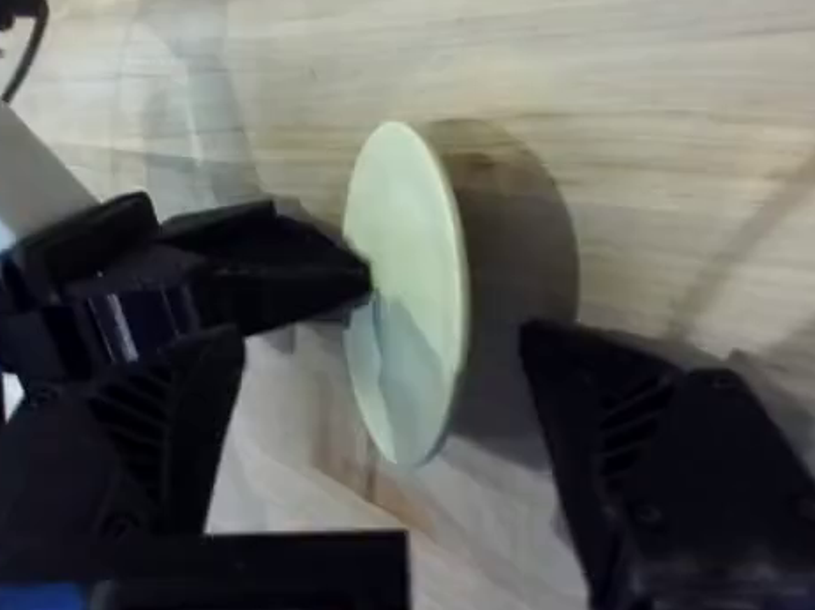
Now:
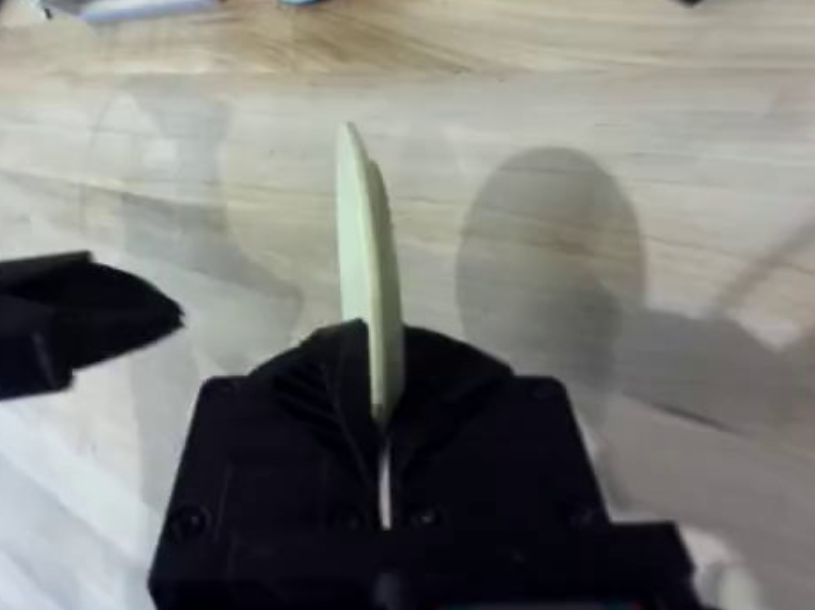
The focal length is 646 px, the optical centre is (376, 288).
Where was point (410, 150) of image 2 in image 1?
[514, 36]
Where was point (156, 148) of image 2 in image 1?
[176, 92]
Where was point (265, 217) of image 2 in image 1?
[309, 170]
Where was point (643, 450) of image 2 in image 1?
out of view
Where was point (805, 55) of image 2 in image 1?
out of view
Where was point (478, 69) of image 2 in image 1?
out of view
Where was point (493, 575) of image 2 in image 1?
on the gripper
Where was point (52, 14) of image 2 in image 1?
out of view
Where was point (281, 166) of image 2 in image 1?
[324, 93]
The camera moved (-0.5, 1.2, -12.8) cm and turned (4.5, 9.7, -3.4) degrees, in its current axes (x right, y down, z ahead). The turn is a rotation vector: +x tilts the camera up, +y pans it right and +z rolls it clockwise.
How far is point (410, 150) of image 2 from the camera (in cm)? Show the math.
In image 1: (514, 36)
Lens distortion: small
With the camera's turn undone = (514, 36) rotated by (-4.5, -9.7, 3.4) degrees = (413, 103)
Shift in y = 103 - 150 = -47 px
Pixels from centre = 103 - 288 = -185 px
Depth = (focal length × move down - pixels from centre × move ahead) / shift = (646 × 1.2 - (-185) × (-12.8)) / (-47) = (775.2 - 2368) / (-47) = -1592.8 / (-47) = 33.9 cm
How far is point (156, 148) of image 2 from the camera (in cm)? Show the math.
In image 1: (176, 92)
Lens distortion: small
With the camera's turn undone = (176, 92) rotated by (-4.5, -9.7, 3.4) degrees = (66, 120)
Shift in x = 66 - 156 = -90 px
Pixels from centre = 66 - 376 = -310 px
Depth = (focal length × move right - pixels from centre × move ahead) / shift = (646 × (-0.5) - (-310) × (-12.8)) / (-90) = (-323 - 3968) / (-90) = -4291 / (-90) = 47.7 cm
